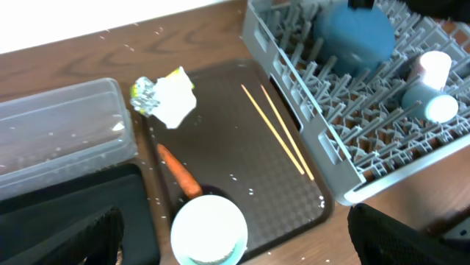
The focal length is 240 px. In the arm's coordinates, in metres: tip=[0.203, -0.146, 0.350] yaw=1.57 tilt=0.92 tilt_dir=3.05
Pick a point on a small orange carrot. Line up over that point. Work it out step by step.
Small orange carrot: at (189, 186)
Spot straight below the gripper: (212, 242)
Offset right in the image ≈ -0.045 m
Offset up in the image ≈ 0.089 m
Image right, in the arm's axes = (cos(yaw), sin(yaw)) = (cos(1.57), sin(1.57)) = (0.001, 1.000)
Image up, in the arm's axes = (-sin(yaw), cos(yaw)) = (-1.000, 0.001)
Move = offset right × image right + offset up × image up = -0.045 × (0.001, 1.000) + 0.089 × (-1.000, 0.001) = (-0.089, -0.045) m
New position = tip + move = (0.203, -0.146) + (-0.089, -0.045) = (0.114, -0.191) m
Length of the move = √((-0.089)² + (-0.045)²) = 0.100 m
Lined up already (within 0.02 m)? 0.100 ≥ 0.02, so no
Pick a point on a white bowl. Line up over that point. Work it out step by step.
White bowl: at (209, 209)
Spot straight below the gripper: (212, 242)
Offset right in the image ≈ -0.008 m
Offset up in the image ≈ 0.050 m
Image right, in the arm's axes = (cos(yaw), sin(yaw)) = (cos(1.57), sin(1.57)) = (0.001, 1.000)
Image up, in the arm's axes = (-sin(yaw), cos(yaw)) = (-1.000, 0.001)
Move = offset right × image right + offset up × image up = -0.008 × (0.001, 1.000) + 0.050 × (-1.000, 0.001) = (-0.050, -0.008) m
New position = tip + move = (0.203, -0.146) + (-0.050, -0.008) = (0.153, -0.154) m
Length of the move = √((-0.050)² + (-0.008)²) = 0.051 m
Lined up already (within 0.02 m)? 0.051 ≥ 0.02, so no
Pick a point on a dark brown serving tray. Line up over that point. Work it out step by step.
Dark brown serving tray: at (222, 142)
Spot straight below the gripper: (212, 242)
Offset right in the image ≈ 0.012 m
Offset up in the image ≈ 0.187 m
Image right, in the arm's axes = (cos(yaw), sin(yaw)) = (cos(1.57), sin(1.57)) = (0.001, 1.000)
Image up, in the arm's axes = (-sin(yaw), cos(yaw)) = (-1.000, 0.001)
Move = offset right × image right + offset up × image up = 0.012 × (0.001, 1.000) + 0.187 × (-1.000, 0.001) = (-0.187, 0.012) m
New position = tip + move = (0.203, -0.146) + (-0.187, 0.012) = (0.016, -0.134) m
Length of the move = √((-0.187)² + 0.012²) = 0.187 m
Lined up already (within 0.02 m)? 0.187 ≥ 0.02, so no
